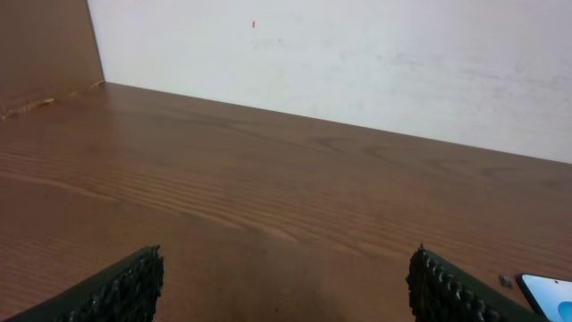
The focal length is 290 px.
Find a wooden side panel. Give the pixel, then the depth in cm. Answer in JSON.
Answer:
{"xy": [45, 45], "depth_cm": 53.7}

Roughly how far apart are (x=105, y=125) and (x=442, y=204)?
55.9 cm

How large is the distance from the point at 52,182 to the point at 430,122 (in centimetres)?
63.0

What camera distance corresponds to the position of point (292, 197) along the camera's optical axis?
389 mm

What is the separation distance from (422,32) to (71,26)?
0.678 meters

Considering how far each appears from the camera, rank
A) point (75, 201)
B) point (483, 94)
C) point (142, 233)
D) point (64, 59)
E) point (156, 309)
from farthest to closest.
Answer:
point (64, 59)
point (483, 94)
point (75, 201)
point (142, 233)
point (156, 309)

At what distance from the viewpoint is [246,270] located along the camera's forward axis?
0.284 m

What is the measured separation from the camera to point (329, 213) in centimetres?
37.0

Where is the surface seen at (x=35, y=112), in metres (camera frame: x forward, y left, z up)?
(0.516, 0.455, 0.088)

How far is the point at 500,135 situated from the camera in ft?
1.855

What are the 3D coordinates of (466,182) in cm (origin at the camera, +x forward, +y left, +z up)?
(46.8, -28.9, -3.5)

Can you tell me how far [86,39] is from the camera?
0.614m

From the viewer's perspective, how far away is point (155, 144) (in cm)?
46.6

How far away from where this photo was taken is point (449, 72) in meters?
0.528

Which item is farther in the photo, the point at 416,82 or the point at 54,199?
the point at 416,82

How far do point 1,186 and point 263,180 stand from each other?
317 mm

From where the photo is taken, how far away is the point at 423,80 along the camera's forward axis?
0.545m
